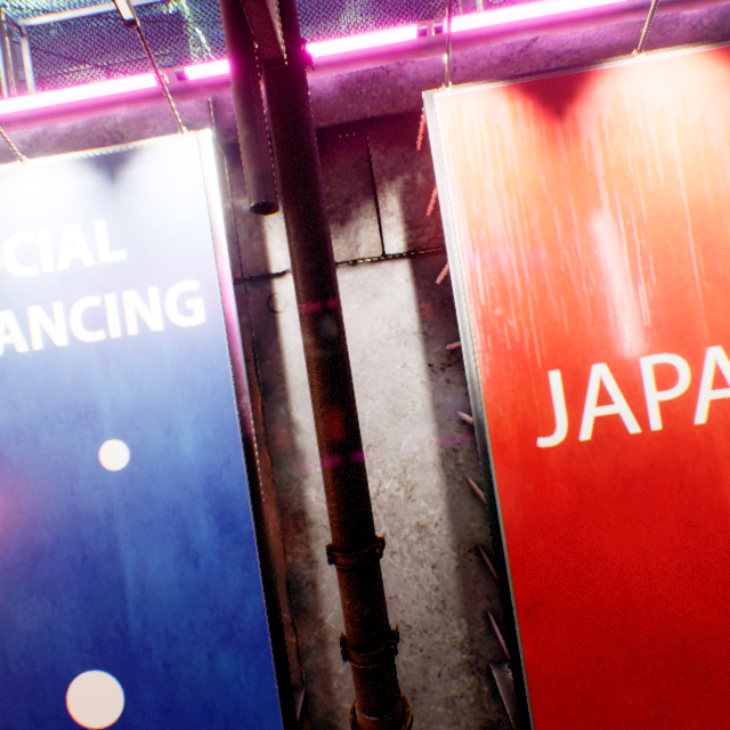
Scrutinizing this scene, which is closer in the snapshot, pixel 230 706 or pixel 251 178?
pixel 251 178

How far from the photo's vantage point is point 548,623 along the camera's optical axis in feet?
7.68

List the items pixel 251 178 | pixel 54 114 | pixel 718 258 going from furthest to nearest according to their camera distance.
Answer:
pixel 54 114 > pixel 718 258 > pixel 251 178

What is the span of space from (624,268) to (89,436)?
3686mm

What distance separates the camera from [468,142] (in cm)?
238

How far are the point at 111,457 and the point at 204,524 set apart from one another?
77cm

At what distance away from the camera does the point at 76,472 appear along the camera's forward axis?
2457 mm

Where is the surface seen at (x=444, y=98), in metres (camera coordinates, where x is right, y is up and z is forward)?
(0.52, 1.74, 2.39)

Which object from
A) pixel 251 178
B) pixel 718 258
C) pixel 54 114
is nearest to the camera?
pixel 251 178

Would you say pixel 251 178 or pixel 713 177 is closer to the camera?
pixel 251 178

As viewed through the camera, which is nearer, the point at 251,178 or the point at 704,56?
the point at 251,178

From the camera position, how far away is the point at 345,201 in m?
3.04

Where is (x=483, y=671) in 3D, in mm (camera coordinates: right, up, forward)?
(977, -2534, 3020)

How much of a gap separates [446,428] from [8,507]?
3.18 meters

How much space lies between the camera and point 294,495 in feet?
10.1

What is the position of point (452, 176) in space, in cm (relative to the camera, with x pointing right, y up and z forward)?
(57, 123, 238)

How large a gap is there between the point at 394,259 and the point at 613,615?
2913 millimetres

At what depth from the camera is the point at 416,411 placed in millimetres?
3059

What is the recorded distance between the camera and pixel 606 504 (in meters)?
2.33

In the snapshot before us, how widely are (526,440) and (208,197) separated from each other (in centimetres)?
265

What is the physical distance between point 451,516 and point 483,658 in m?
1.21

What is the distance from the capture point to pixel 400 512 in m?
3.05

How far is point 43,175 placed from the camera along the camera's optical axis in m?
2.48
